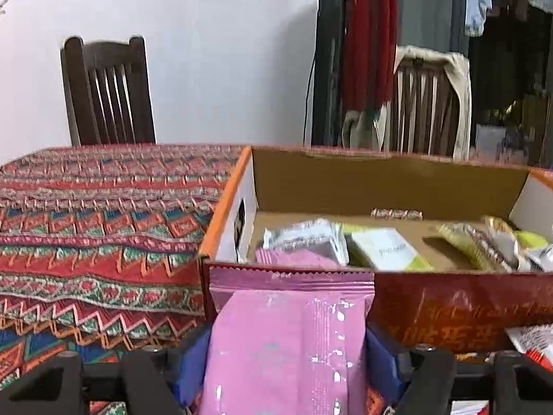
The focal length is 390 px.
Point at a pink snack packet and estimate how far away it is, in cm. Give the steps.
Position in the image: (285, 368)
Edge pixels: (208, 357), (365, 362)
Span in the image = √((365 - 208)² + (362 - 357)²) = 157 px
Actual span ≈ 5.3 cm
Depth = focal length × actual span / span in the image = 390 × 5.3 / 157 = 13.2 cm
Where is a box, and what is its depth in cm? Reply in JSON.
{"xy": [462, 309], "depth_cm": 19.4}
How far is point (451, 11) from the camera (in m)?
1.705
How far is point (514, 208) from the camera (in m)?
0.405
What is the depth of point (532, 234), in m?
0.333
